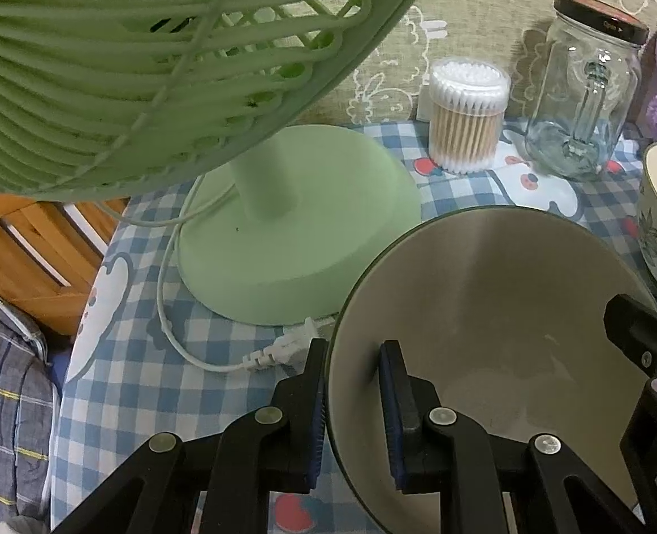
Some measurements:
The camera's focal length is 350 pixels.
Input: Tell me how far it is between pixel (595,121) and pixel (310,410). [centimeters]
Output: 24.5 centimeters
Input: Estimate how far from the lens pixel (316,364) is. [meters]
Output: 0.104 meters
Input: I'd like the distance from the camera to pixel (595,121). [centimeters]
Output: 16.9 centimeters
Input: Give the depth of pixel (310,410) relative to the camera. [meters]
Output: 0.083 meters
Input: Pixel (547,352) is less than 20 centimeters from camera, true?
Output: Yes
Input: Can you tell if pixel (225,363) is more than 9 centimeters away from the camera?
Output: Yes
